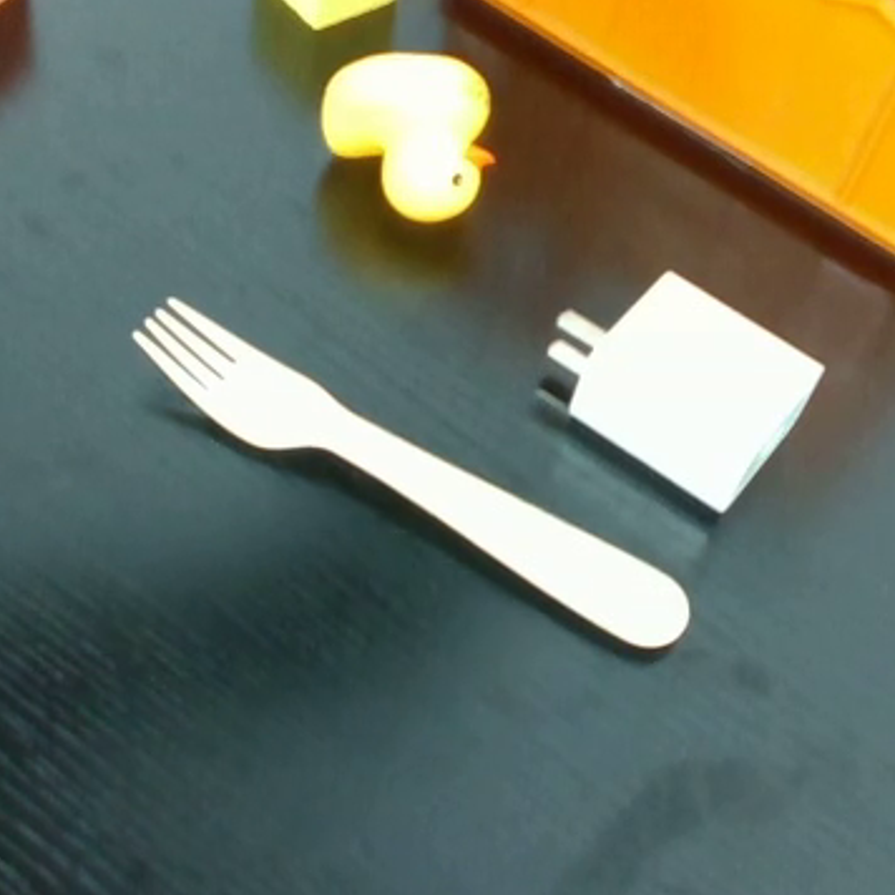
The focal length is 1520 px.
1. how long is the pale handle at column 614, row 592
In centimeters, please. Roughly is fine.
It's about 11 cm long.
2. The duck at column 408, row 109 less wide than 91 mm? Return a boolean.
True
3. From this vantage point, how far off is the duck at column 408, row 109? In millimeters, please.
The camera is 446 mm from the duck at column 408, row 109.
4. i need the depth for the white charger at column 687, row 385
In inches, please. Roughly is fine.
Its depth is about 16 in.
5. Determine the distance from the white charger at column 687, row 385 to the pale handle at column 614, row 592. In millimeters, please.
That's roughly 60 mm.
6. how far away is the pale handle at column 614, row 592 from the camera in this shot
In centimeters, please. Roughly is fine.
The depth is 40 cm.
